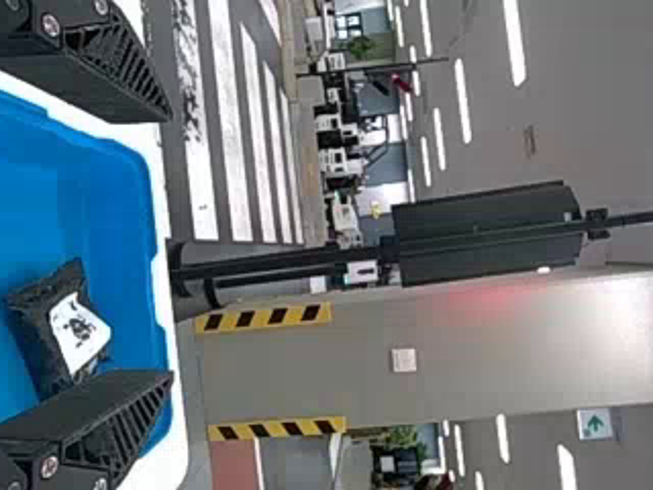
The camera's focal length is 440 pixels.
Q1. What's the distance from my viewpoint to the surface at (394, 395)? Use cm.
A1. 243.3 cm

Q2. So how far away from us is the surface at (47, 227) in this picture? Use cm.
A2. 45.8 cm

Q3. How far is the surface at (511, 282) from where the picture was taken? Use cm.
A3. 249.8 cm

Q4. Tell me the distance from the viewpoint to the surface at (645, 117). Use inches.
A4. 99.1 in

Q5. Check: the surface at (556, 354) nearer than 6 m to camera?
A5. yes

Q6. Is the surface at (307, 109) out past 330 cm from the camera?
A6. yes

